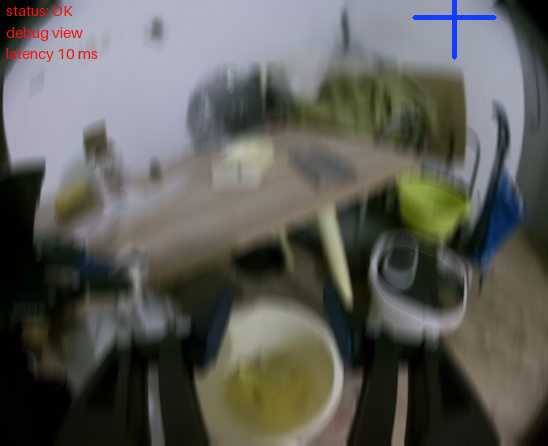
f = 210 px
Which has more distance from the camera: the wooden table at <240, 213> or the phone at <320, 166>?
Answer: phone
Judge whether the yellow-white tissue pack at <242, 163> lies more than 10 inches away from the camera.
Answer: yes
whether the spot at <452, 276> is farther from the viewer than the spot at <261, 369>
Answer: yes
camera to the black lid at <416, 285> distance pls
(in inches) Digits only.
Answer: 21.4
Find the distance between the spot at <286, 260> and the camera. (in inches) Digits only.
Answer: 46.1
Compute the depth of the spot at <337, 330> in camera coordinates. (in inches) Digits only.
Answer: 3.4
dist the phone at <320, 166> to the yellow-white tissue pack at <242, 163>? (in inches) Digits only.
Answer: 5.3
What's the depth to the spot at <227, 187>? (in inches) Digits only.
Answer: 14.2
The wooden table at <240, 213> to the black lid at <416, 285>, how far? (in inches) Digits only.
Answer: 23.4
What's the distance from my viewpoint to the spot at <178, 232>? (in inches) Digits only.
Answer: 10.5
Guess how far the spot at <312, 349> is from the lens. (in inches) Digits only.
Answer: 11.5
